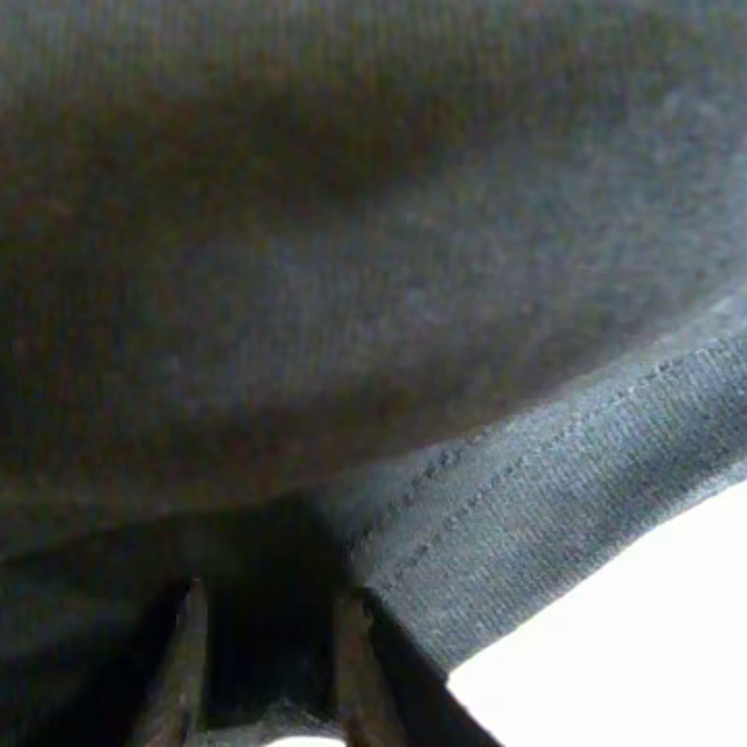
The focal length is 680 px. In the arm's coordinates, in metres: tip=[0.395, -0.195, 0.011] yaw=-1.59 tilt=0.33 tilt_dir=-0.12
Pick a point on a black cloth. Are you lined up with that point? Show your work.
Black cloth: pixel (81, 268)
Where the gripper would land: (268, 578)
Gap right in the picture: about -0.025 m
Gap up in the picture: about 0.049 m
Picture right, in the arm's axes = (cos(yaw), sin(yaw)) = (cos(-1.59), sin(-1.59)) = (-0.019, -1.000)
Picture up, in the arm's axes = (-sin(yaw), cos(yaw)) = (1.000, -0.019)
Move = gap right * picture right + gap up * picture up = -0.025 * (-0.019, -1.000) + 0.049 * (1.000, -0.019) = (0.049, 0.024) m
New position = tip + move = (0.395, -0.195) + (0.049, 0.024) = (0.444, -0.171) m
Length of the move = sqrt(0.049^2 + 0.024^2) = 0.055 m
Lined up (within 0.02 m)? 0.055 >= 0.02, so no
